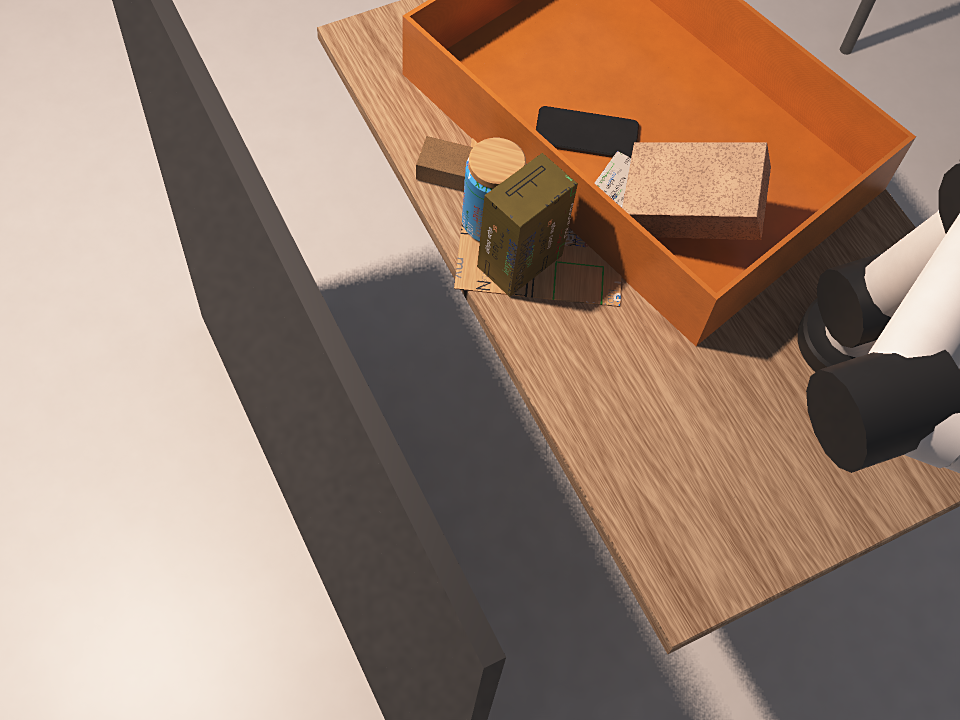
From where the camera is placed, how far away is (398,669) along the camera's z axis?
1537 mm

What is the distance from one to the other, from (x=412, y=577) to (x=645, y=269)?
2.085 feet

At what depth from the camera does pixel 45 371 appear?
2297 mm

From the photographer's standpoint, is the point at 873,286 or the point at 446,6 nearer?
the point at 873,286

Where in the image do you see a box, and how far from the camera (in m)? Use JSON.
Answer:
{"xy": [443, 163], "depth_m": 1.684}

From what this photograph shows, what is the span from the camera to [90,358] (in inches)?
91.15

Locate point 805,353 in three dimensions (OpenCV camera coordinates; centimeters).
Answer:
(42.7, -0.9, 160.1)

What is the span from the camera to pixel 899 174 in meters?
2.64

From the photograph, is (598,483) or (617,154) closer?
(598,483)

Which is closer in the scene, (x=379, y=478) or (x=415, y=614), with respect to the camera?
(x=379, y=478)

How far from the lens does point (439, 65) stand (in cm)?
170.0

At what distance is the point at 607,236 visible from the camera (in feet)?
5.32

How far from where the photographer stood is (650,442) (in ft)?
5.07

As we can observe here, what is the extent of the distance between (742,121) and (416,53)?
19.20 inches

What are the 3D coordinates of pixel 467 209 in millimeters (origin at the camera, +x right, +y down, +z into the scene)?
(-17, -200, 1625)

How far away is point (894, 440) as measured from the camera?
1118 mm

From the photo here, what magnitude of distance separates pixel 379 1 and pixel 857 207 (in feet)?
4.75

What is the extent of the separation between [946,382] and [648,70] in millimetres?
859
